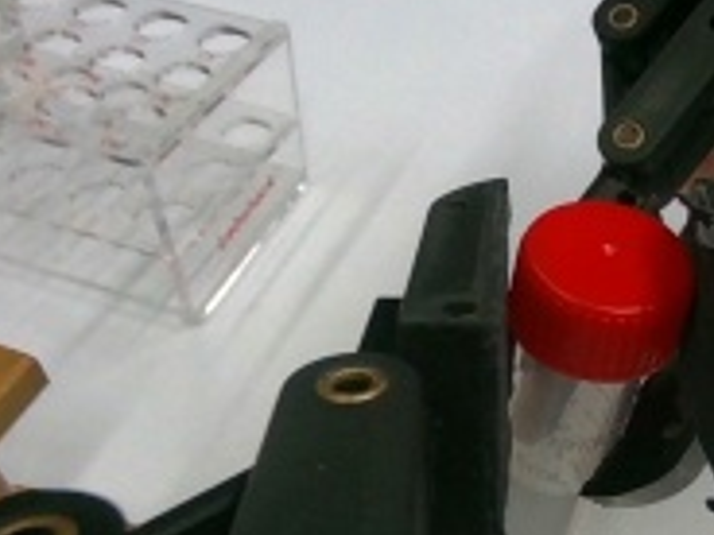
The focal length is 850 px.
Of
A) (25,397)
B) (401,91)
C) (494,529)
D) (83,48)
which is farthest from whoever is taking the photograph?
(401,91)

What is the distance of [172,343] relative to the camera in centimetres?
29.4

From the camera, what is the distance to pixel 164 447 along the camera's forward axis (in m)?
0.266

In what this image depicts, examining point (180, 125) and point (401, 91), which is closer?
point (180, 125)

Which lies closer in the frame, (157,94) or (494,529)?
(494,529)

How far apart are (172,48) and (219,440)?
0.126 meters

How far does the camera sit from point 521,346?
0.095 meters

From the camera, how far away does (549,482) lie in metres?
0.114

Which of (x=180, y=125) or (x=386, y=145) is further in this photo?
(x=386, y=145)

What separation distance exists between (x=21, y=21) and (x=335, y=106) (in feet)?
0.421

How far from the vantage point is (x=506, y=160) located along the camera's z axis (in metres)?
0.348

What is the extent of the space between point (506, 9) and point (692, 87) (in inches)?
12.83

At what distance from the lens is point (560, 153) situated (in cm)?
34.9

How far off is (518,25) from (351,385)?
0.384 metres

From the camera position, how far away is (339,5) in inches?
17.29

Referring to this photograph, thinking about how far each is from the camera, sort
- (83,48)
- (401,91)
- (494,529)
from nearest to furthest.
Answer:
(494,529) < (83,48) < (401,91)

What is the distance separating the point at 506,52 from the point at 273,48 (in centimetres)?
15.6

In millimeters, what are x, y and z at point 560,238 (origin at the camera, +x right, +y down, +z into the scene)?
(23, -3, 94)

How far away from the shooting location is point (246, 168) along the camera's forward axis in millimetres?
299

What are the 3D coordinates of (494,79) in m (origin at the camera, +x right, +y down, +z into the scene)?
(0.065, -0.088, 0.388)

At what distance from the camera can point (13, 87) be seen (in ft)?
0.904

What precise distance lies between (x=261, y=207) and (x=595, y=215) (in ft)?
0.740

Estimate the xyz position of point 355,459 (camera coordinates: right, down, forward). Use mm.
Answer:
(0, 14, 62)
